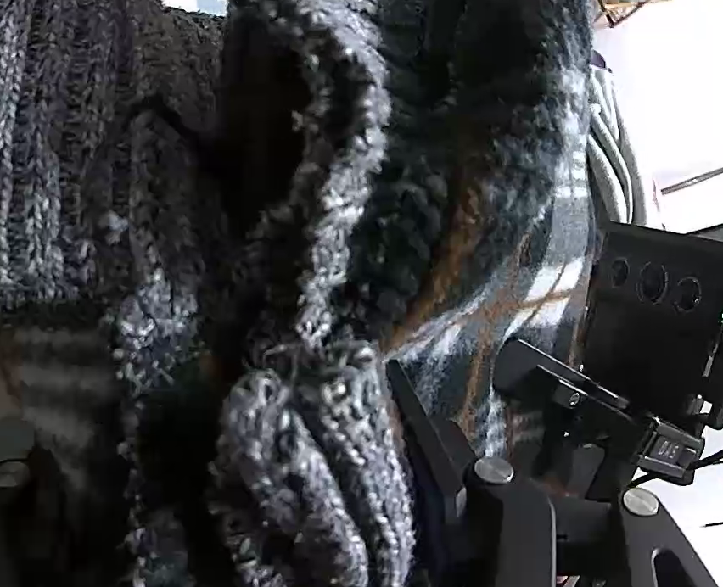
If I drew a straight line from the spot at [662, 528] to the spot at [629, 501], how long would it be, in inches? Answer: Approximately 0.4 inches.
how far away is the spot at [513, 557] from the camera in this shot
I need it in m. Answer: Approximately 0.067 metres.
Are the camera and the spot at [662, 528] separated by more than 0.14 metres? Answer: No.
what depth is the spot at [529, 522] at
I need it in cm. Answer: Approximately 7.4 centimetres.
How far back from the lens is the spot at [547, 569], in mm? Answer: Approximately 64 millimetres.
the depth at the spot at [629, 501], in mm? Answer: Approximately 80 millimetres.
